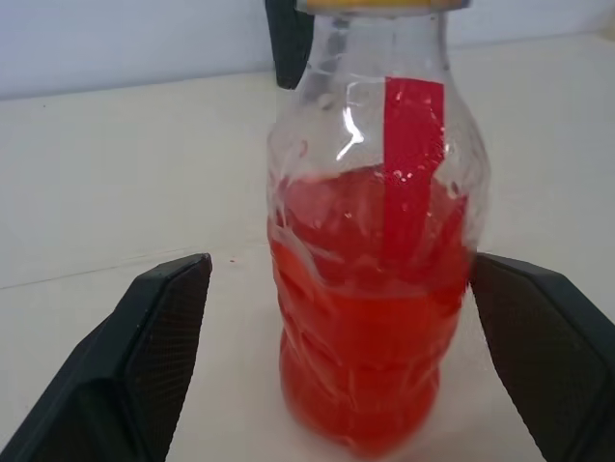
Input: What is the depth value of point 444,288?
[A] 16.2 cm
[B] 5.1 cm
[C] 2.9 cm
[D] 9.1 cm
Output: [D]
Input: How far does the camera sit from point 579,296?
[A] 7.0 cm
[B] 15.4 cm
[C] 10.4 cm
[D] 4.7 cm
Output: [A]
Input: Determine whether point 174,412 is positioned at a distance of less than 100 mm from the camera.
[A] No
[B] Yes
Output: [B]
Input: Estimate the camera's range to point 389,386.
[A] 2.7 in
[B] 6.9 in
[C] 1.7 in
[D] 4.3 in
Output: [D]
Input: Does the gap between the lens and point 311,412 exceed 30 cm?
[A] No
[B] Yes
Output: [A]
